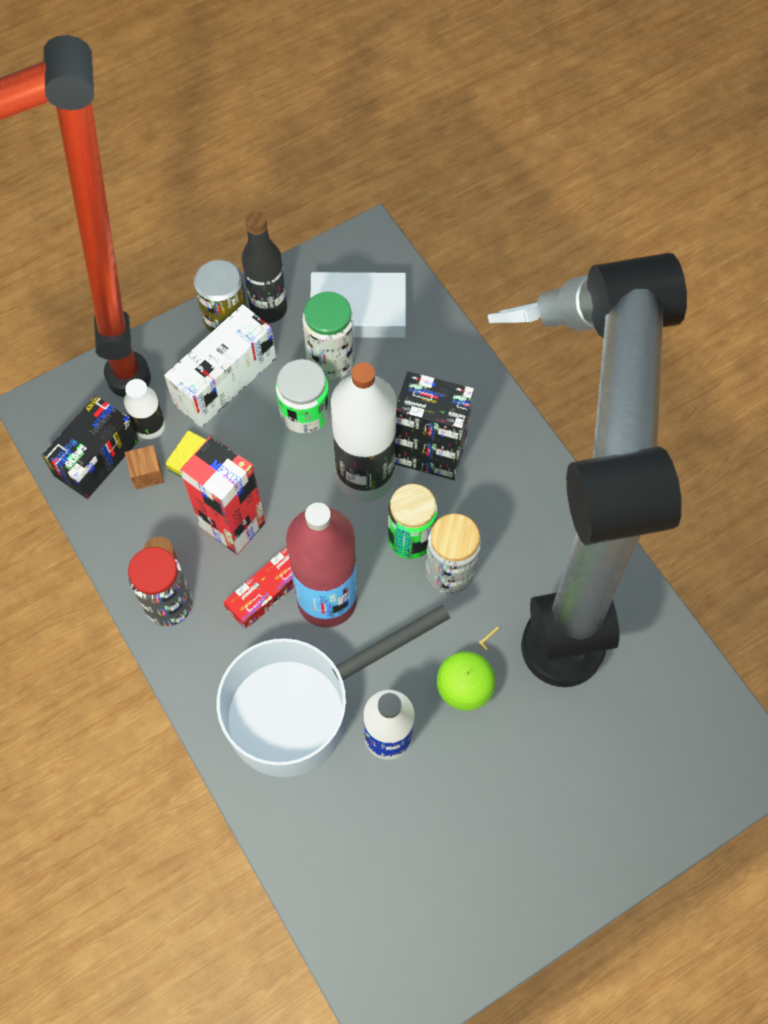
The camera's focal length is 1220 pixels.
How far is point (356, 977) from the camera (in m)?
1.566
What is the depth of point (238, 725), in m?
1.691
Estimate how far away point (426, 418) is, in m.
1.692
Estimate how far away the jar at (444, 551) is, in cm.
167.5
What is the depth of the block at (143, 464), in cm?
181.4
